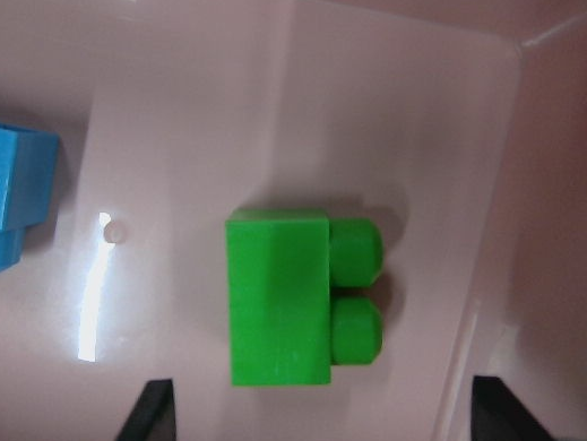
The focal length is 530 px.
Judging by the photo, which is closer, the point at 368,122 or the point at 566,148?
the point at 566,148

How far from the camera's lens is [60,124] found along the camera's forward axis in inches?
8.77

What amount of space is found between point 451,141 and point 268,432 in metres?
0.151

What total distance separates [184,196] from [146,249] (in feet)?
0.096

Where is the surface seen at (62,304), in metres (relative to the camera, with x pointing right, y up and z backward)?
(-0.103, -0.037, -0.233)

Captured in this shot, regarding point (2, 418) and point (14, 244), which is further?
point (2, 418)

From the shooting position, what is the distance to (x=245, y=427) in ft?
0.787

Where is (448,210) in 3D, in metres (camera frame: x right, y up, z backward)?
(0.066, 0.004, -0.225)

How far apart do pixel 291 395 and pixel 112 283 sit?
0.094 m

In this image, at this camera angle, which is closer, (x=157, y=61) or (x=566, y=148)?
(x=566, y=148)

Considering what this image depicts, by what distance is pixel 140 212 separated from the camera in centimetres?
22.7

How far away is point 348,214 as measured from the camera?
0.226 m

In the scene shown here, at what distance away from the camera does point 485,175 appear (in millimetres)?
223

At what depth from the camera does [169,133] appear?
223 millimetres

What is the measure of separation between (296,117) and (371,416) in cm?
13.6

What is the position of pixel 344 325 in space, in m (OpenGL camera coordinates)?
(0.019, -0.040, -0.202)

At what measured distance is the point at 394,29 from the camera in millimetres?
215

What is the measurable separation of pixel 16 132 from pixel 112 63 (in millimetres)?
51

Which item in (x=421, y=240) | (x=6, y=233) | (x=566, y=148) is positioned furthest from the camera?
(x=421, y=240)

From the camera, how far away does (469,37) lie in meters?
0.215

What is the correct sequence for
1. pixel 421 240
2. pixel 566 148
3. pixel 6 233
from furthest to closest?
pixel 421 240
pixel 6 233
pixel 566 148

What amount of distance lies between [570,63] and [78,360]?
23.2 centimetres

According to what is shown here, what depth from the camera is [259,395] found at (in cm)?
23.8
